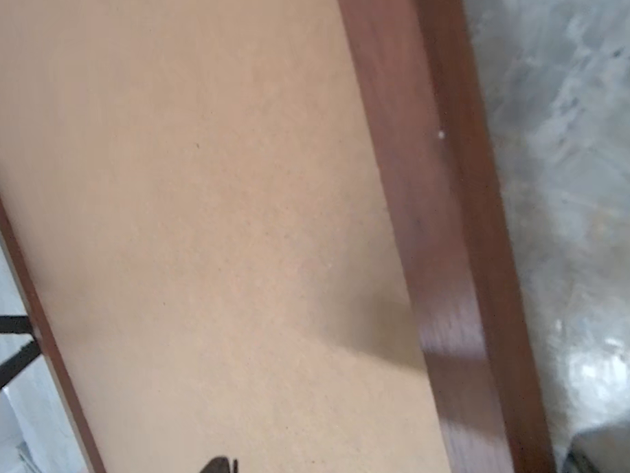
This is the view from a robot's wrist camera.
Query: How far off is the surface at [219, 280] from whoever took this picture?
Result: 6.0 inches
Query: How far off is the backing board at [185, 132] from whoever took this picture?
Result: 5.5 inches
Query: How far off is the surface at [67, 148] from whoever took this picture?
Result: 8.5 inches
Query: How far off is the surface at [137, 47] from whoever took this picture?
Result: 5.8 inches
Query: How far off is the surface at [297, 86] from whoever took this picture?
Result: 4.0 inches
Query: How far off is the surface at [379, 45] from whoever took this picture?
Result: 3.0 inches
